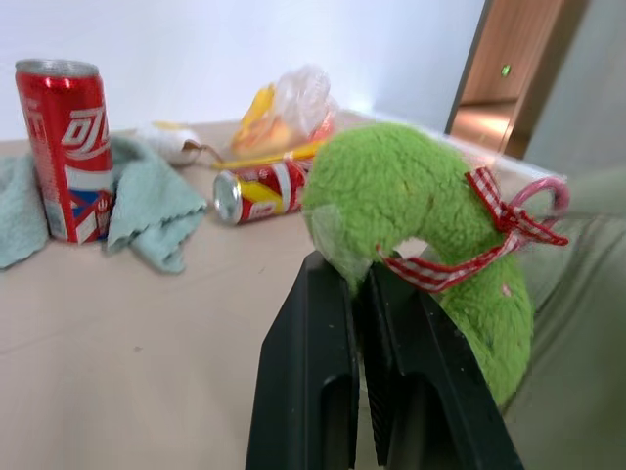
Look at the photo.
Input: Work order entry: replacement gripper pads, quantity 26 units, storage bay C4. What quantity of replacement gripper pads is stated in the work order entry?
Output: 26 units
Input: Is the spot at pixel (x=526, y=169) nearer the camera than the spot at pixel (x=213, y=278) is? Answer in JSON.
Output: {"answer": false}
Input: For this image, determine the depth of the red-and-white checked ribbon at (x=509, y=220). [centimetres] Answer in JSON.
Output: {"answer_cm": 8.7}
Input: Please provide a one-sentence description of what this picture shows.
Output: Black gripper jaws hold a plush green ring with a checked ribbon above a light-coloured surface, on which two cans, a blue-green cloth and a clear plastic bag can be seen.
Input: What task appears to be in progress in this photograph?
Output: A gripper appears to be picking up or moving a fuzzy green ring-shaped object.
